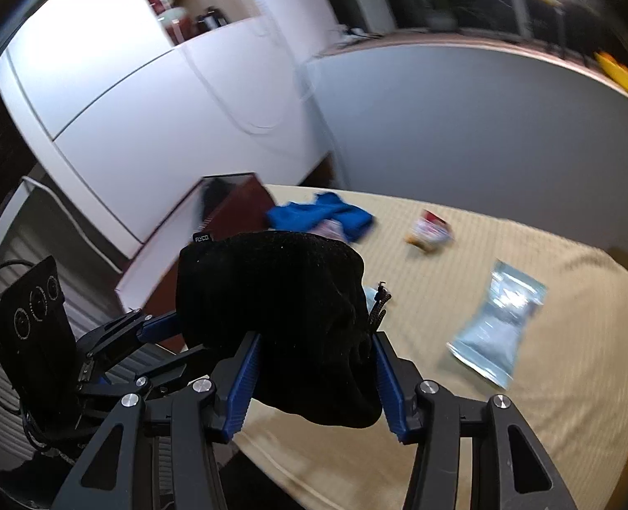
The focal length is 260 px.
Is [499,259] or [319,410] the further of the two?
[499,259]

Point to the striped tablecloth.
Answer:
(562, 370)

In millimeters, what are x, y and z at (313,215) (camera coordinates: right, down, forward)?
(0, -52, 334)

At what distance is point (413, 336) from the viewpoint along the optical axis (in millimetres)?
235

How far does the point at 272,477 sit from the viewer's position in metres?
0.18

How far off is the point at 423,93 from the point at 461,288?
0.49 meters

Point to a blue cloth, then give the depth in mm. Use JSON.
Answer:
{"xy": [317, 215], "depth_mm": 333}

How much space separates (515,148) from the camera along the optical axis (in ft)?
1.39

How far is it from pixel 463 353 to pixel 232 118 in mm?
615

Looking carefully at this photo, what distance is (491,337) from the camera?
7.41 inches

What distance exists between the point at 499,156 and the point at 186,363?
27.41 inches

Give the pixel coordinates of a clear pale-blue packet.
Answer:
(496, 322)

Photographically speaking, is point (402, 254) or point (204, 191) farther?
point (204, 191)

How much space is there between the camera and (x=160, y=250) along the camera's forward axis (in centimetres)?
45.6

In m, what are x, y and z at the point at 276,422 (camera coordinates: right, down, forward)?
(-0.040, 0.175, 0.224)

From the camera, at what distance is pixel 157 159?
1.370 ft

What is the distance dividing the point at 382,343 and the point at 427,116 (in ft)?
2.04

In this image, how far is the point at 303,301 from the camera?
0.10 m

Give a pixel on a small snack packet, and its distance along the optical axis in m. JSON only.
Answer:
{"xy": [430, 231], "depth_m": 0.289}

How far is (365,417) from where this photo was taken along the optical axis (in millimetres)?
103
